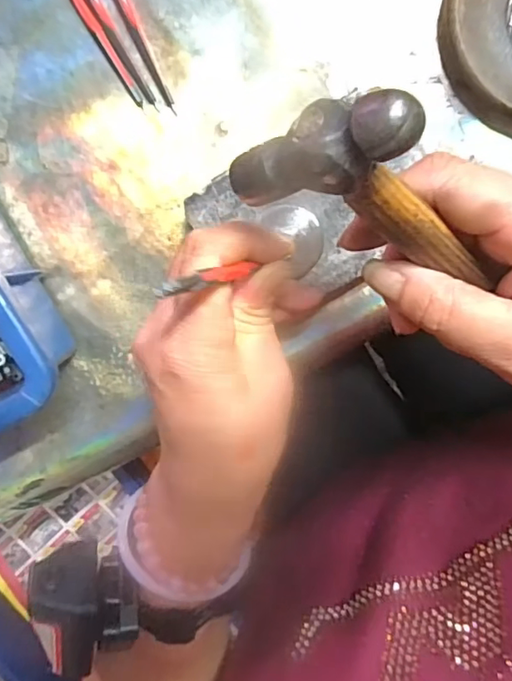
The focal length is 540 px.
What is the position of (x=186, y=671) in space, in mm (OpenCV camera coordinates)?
(-36, 170, 301)

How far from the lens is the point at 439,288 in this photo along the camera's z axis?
0.18m

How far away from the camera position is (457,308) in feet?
0.60

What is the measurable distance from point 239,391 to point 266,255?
0.05m

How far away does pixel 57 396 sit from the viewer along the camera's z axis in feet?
1.14

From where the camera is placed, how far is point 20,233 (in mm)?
323

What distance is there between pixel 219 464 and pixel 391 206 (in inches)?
4.66

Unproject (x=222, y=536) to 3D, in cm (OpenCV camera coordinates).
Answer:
(-1.5, 8.3, 24.3)

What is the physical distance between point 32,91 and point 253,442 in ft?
0.79

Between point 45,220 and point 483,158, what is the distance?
10.01 inches

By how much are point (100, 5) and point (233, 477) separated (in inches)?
10.28

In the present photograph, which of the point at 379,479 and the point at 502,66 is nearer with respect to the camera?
the point at 502,66

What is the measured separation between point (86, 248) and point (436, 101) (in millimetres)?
216

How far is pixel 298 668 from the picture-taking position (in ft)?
0.83

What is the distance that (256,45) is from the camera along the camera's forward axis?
0.934ft

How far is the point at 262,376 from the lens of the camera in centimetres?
22.1

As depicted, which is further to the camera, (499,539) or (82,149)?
(82,149)

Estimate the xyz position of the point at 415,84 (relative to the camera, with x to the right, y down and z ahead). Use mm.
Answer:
(85, -138, 280)

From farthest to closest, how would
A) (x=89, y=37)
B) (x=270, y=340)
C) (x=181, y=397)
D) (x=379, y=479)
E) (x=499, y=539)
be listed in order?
(x=379, y=479) > (x=89, y=37) > (x=499, y=539) > (x=270, y=340) > (x=181, y=397)

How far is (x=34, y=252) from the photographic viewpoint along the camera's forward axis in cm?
32.5

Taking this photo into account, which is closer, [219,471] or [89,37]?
[219,471]

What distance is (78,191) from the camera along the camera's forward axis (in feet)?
1.03

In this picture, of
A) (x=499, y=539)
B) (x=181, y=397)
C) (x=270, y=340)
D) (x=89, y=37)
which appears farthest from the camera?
(x=89, y=37)
